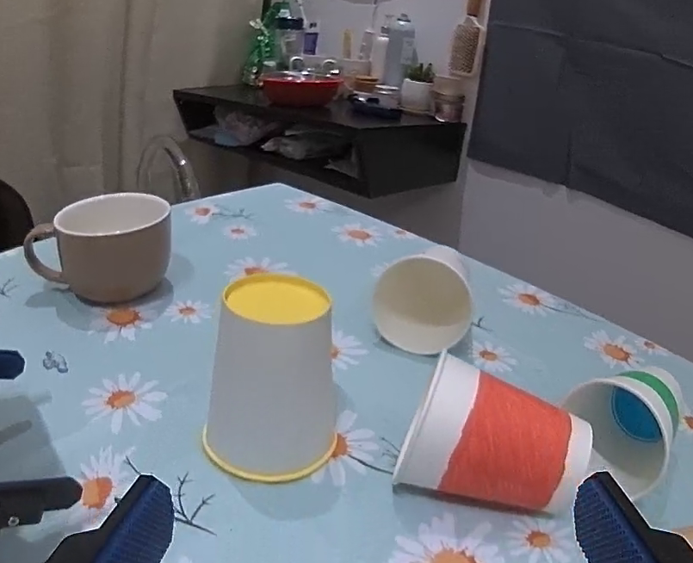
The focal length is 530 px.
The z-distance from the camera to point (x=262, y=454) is 25.8 centimeters.
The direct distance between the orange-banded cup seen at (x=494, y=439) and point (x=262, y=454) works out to 11.7 centimeters.
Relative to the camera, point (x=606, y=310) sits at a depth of 97.2 centimeters.
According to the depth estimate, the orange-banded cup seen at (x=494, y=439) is 23.8 centimeters from the camera.
